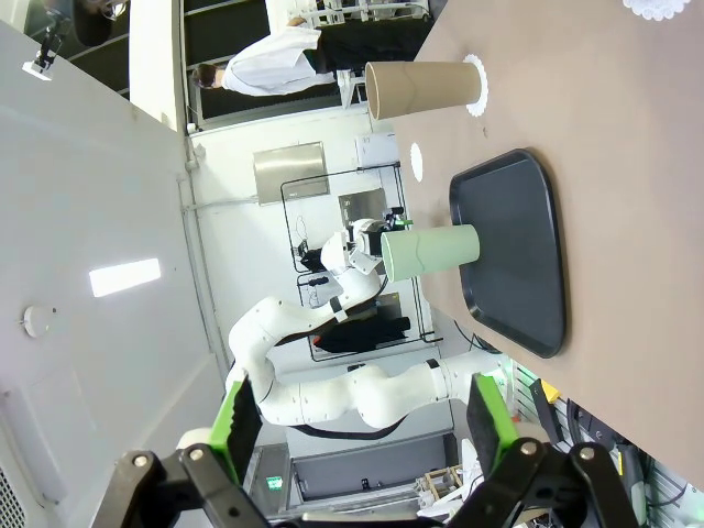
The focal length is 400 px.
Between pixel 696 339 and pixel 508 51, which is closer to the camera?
pixel 696 339

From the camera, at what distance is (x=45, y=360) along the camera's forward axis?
5.166 feet

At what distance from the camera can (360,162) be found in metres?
4.14

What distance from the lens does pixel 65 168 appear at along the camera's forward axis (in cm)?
195.1

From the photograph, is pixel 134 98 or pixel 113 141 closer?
pixel 113 141

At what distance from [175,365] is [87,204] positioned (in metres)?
1.59

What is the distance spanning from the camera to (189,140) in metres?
4.06

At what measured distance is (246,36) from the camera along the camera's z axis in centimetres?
393.9

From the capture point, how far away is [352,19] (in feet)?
8.74

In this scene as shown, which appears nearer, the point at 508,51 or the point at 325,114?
the point at 508,51

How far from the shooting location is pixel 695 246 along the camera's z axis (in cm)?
21.3

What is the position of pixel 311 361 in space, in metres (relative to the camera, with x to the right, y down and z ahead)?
(-0.527, 1.007, 4.520)

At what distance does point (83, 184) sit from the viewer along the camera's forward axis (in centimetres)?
215.2

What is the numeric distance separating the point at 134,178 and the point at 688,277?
3488mm

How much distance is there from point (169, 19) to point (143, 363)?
3.65 metres

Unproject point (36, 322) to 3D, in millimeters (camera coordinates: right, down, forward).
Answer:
(-1606, 243, 1527)

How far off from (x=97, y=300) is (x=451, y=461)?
14.270ft

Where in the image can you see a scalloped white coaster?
[662,8]
